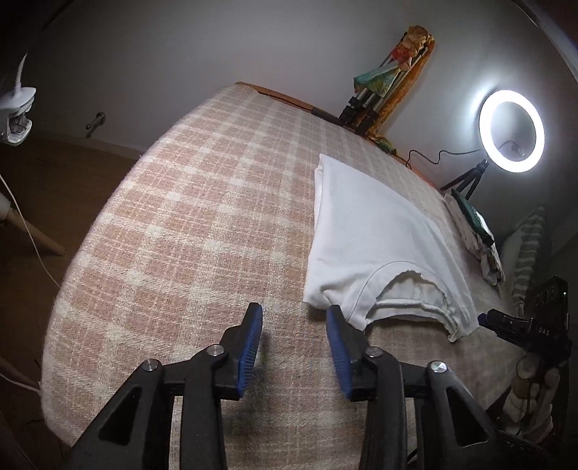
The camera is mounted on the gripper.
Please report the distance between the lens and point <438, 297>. It's about 8.4 inches away.
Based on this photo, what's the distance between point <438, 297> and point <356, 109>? Best guess: 16.9 inches.
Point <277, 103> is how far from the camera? It's about 14.8 inches away.
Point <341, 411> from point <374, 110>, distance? I get 21.3 inches.
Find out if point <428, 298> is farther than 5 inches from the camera Yes.
